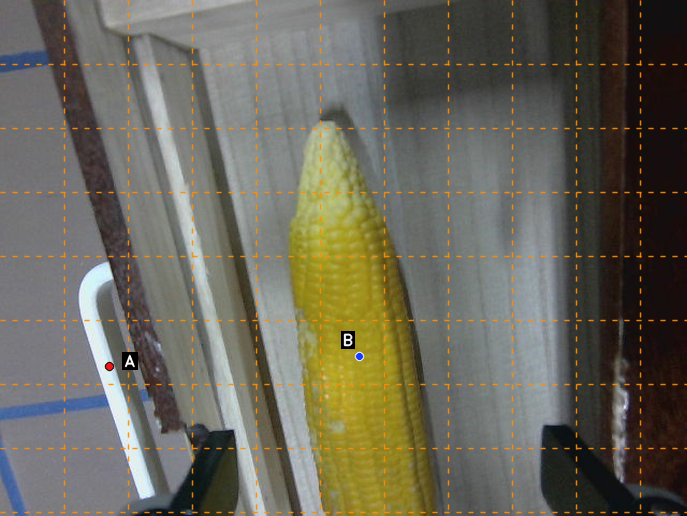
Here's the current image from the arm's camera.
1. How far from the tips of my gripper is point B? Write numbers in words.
three centimetres
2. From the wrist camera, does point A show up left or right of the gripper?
left
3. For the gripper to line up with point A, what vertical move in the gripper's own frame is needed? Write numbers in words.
up one centimetre
